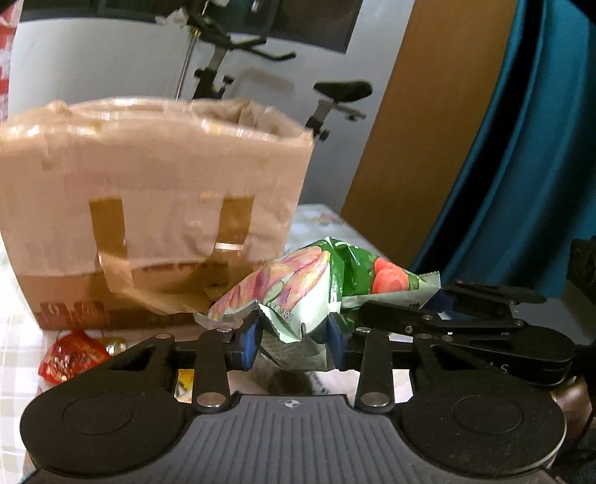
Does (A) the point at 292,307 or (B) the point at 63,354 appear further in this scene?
(B) the point at 63,354

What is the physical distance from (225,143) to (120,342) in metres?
0.21

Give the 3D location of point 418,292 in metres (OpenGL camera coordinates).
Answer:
(0.085, -0.027, -0.173)

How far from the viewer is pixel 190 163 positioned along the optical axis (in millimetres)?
182

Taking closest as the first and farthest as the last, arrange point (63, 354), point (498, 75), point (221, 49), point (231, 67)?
point (63, 354)
point (498, 75)
point (221, 49)
point (231, 67)

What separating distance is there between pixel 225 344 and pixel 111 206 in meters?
0.15

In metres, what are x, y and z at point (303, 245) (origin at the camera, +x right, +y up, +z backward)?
(0.018, 0.010, -0.470)

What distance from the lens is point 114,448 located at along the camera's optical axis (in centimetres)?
3.7

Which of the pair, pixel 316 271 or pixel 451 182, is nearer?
pixel 316 271

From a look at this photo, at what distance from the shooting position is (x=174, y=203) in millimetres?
195

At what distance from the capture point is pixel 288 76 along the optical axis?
47.07 inches

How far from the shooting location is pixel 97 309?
218 mm

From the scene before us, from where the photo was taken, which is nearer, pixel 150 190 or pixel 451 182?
pixel 150 190

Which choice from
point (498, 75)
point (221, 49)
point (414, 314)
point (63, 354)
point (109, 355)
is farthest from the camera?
point (221, 49)

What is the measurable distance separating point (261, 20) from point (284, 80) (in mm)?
492

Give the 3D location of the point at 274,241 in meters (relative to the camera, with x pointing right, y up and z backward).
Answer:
(-0.017, 0.010, -0.263)

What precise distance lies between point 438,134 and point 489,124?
0.16 m

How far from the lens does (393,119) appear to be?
26.81 inches

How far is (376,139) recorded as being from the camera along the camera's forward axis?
2.413ft

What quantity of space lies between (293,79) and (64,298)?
136.6 cm

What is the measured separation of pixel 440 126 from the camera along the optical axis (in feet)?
2.06

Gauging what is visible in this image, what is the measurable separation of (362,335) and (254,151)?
0.16 m

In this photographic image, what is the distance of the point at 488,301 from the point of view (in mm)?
162
